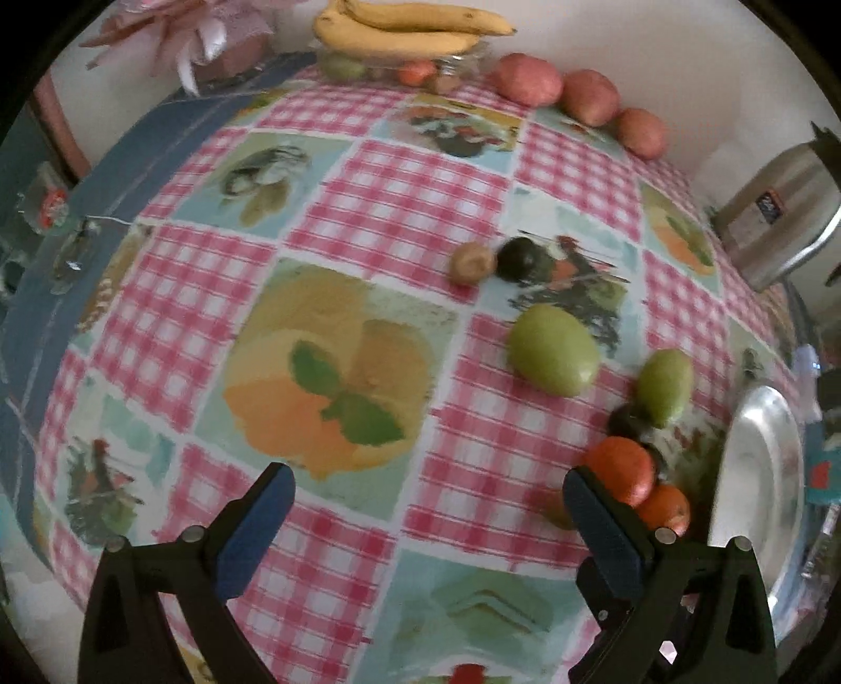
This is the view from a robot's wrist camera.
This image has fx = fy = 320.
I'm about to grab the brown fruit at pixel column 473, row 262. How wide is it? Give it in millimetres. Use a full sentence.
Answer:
To grasp the brown fruit at pixel column 473, row 262, the gripper must open about 27 millimetres.
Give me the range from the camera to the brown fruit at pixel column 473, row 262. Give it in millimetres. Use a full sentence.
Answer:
Along the camera's viewing axis, the brown fruit at pixel column 473, row 262 is 167 millimetres out.
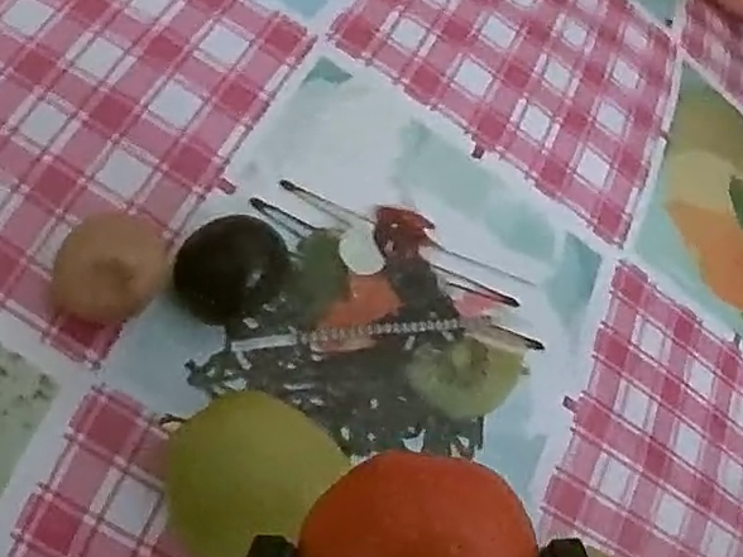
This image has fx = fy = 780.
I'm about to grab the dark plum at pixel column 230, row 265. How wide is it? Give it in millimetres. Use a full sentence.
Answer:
To grasp the dark plum at pixel column 230, row 265, the gripper must open about 29 millimetres.
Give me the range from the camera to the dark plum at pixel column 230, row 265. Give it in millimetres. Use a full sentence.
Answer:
Along the camera's viewing axis, the dark plum at pixel column 230, row 265 is 175 millimetres out.
